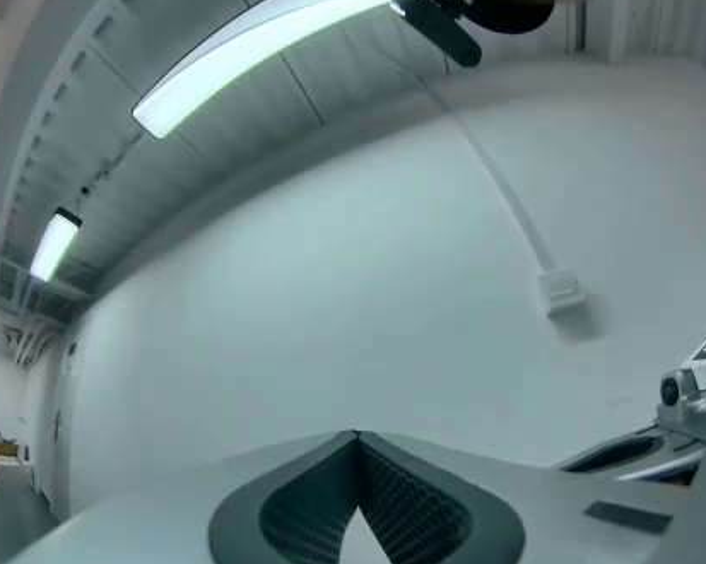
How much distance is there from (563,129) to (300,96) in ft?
3.940

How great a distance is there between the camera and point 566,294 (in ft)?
1.541

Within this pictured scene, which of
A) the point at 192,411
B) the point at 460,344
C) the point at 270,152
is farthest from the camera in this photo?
the point at 270,152

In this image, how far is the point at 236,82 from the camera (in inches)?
42.48

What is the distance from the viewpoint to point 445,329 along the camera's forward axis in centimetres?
59.1

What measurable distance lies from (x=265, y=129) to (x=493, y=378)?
1572 millimetres

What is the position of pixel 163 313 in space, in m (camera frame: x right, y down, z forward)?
(-1.000, 0.150, 1.183)

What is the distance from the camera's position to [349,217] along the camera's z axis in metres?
0.897

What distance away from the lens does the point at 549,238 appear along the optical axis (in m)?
0.577

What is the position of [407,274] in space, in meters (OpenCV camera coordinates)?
(0.151, -0.022, 0.702)

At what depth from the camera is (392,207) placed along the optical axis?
33.00 inches

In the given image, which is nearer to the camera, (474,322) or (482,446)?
(482,446)

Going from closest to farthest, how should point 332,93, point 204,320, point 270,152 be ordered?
point 204,320 < point 332,93 < point 270,152

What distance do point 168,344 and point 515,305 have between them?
137.3 centimetres

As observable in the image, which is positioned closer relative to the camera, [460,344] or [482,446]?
[482,446]

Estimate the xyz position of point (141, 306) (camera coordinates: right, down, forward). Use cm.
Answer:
(-131.8, 13.0, 134.8)

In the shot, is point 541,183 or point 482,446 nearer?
point 482,446

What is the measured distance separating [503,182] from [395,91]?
0.885 metres

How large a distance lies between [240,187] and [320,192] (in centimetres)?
64.7

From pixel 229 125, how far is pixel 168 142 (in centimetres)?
40.4

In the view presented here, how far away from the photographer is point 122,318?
4.699 ft

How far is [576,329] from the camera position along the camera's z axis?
1.516 feet

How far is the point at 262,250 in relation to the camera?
1.025m
